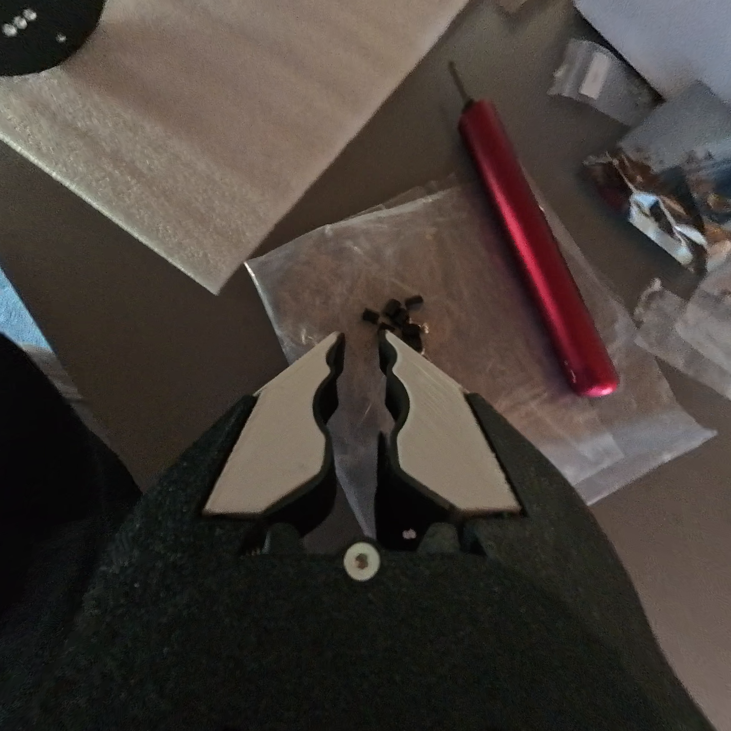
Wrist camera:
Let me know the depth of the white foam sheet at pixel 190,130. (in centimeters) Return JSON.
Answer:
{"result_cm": 17.2}
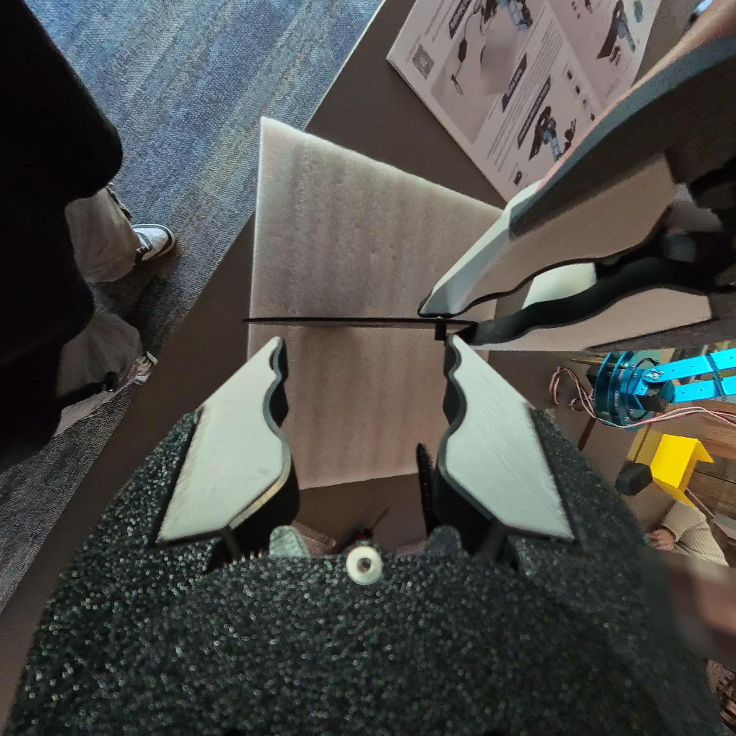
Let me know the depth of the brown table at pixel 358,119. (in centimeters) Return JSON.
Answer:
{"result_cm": 27.5}
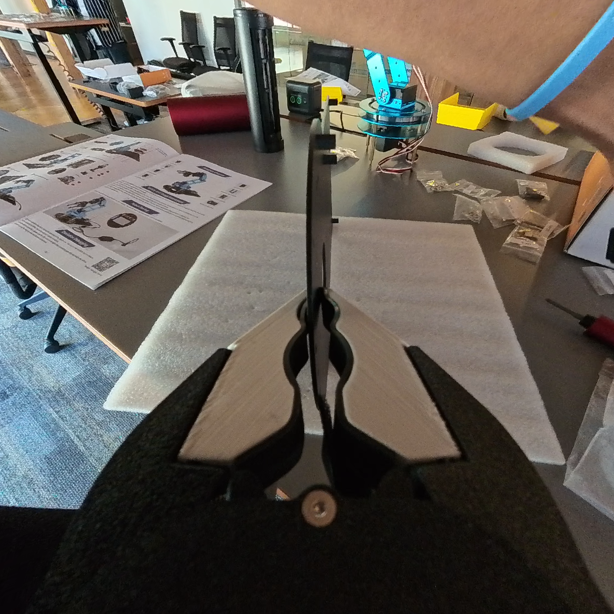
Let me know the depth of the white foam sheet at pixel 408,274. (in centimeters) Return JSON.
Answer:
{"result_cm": 30.1}
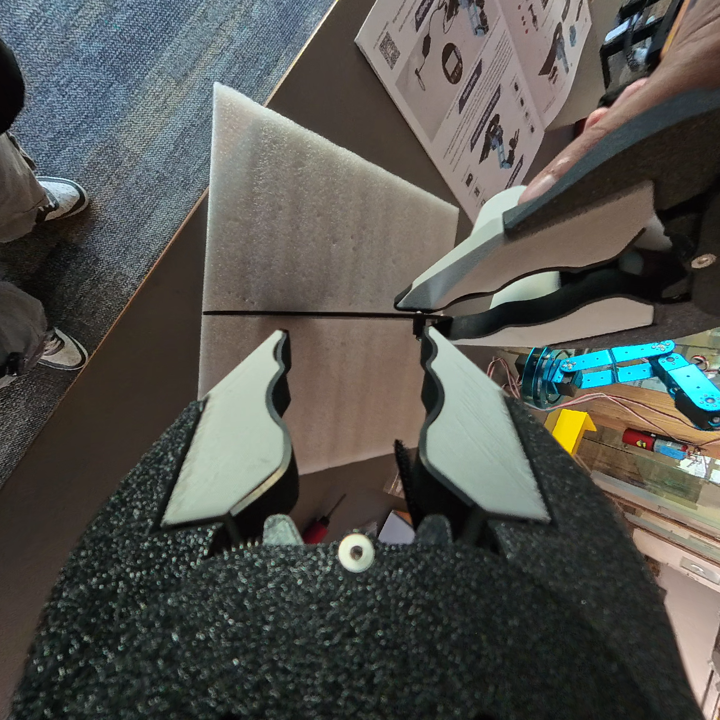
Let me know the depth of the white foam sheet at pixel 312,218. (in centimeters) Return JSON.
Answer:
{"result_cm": 26.5}
